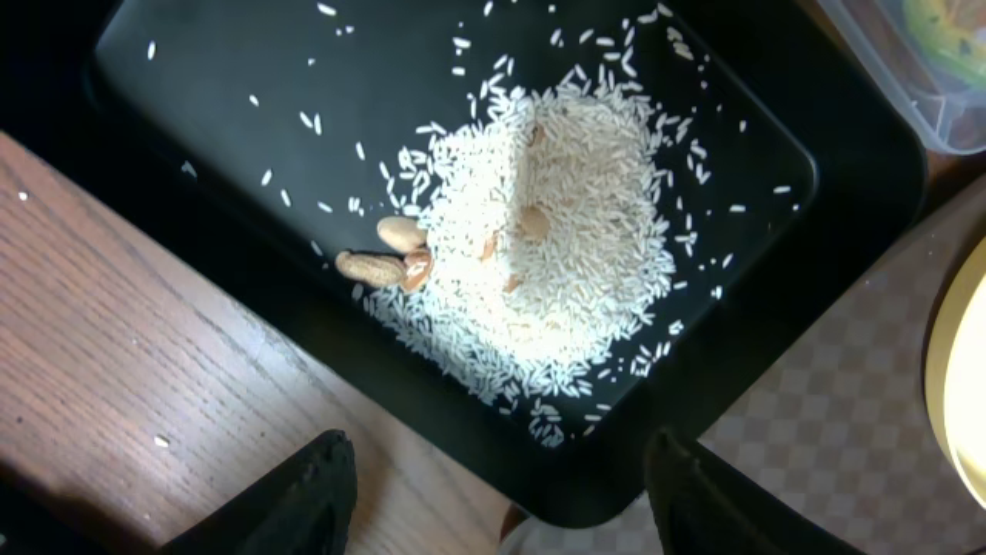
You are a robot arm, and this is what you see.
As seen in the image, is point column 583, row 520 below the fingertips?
yes

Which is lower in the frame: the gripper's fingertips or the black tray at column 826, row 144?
the gripper's fingertips

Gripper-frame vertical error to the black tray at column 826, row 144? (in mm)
up by 34

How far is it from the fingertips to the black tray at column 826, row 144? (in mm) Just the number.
182

